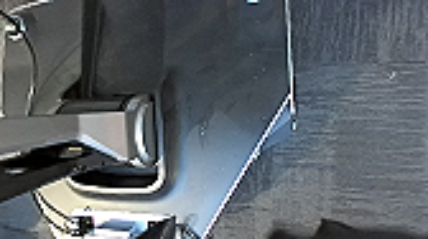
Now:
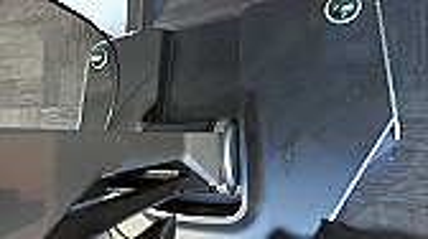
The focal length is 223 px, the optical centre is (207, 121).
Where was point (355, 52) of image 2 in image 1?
[264, 31]
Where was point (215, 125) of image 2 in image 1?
[128, 104]
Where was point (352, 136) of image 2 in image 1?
[256, 110]
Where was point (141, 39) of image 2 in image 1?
[61, 7]
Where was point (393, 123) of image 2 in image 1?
[288, 100]
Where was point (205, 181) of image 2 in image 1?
[112, 158]
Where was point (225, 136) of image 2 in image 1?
[135, 114]
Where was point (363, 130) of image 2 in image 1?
[265, 106]
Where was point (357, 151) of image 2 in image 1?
[259, 125]
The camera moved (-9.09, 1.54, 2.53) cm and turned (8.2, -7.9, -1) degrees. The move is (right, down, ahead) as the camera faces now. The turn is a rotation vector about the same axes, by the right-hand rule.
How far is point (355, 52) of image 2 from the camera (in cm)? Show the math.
Match in image 1: (264, 31)
Lens distortion: small
Without the rotation = (264, 31) rotated by (-8.2, 7.9, 1) degrees = (296, 64)
Shift in x = 296 - 355 = -59 px
Pixels from centre = 296 - 207 = 89 px
Depth = (focal length * move right - pixels from centre * move ahead) / shift = (223 * (-9.09) - 89 * 2.53) / (-59) = (-2027.07 - 225.17) / (-59) = -2252.24 / (-59) = 38.2 cm
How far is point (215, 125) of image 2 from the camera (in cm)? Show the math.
Match in image 1: (128, 104)
Lens distortion: small
Without the rotation = (128, 104) rotated by (-8.2, 7.9, 1) degrees = (161, 135)
Shift in x = 161 - 215 = -54 px
Pixels from centre = 161 - 207 = -46 px
Depth = (focal length * move right - pixels from centre * move ahead) / shift = (223 * (-9.09) - (-46) * 2.53) / (-54) = (-2027.07 - (-116.38)) / (-54) = -1910.69 / (-54) = 35.4 cm
